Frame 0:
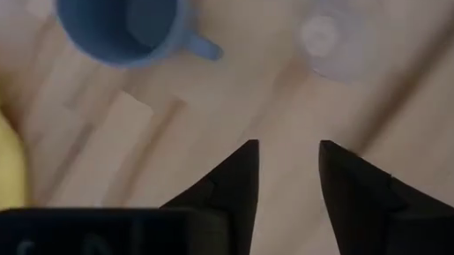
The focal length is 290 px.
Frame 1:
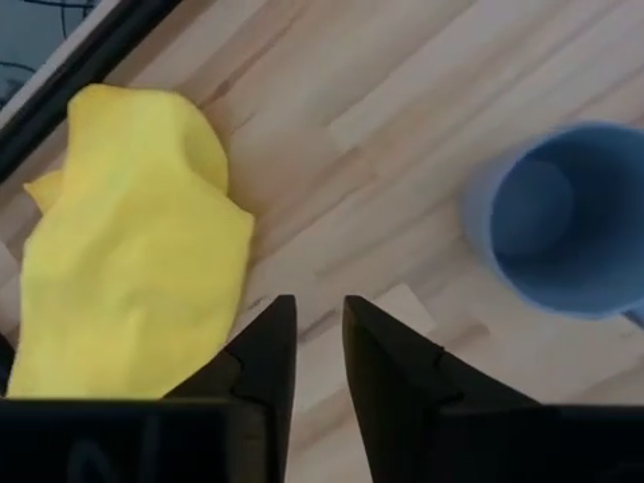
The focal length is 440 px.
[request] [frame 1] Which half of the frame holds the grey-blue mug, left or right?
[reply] right
